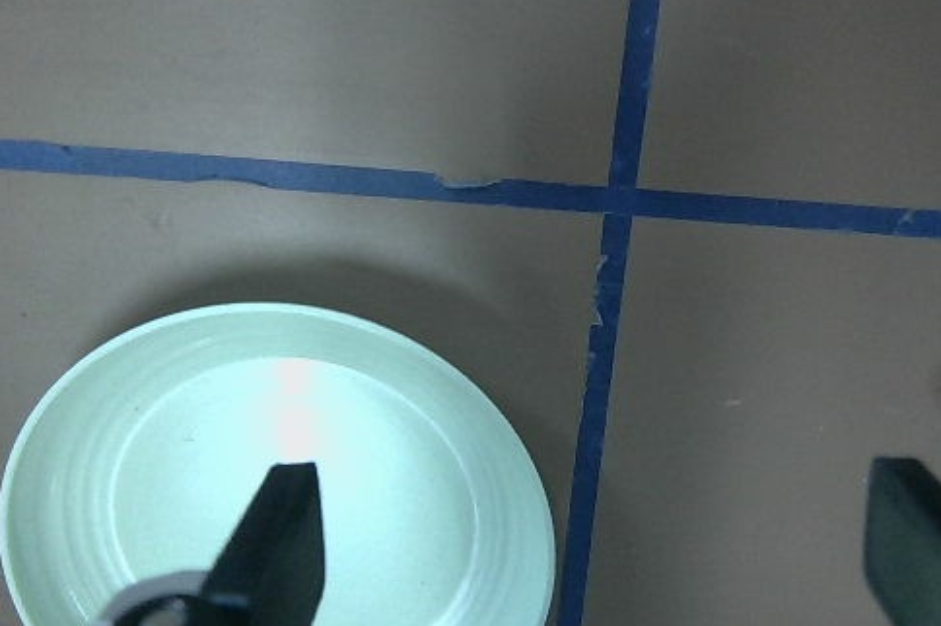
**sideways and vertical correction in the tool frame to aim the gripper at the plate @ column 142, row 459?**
15.5 cm left / 6.6 cm down

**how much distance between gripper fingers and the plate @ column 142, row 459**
23.0 cm

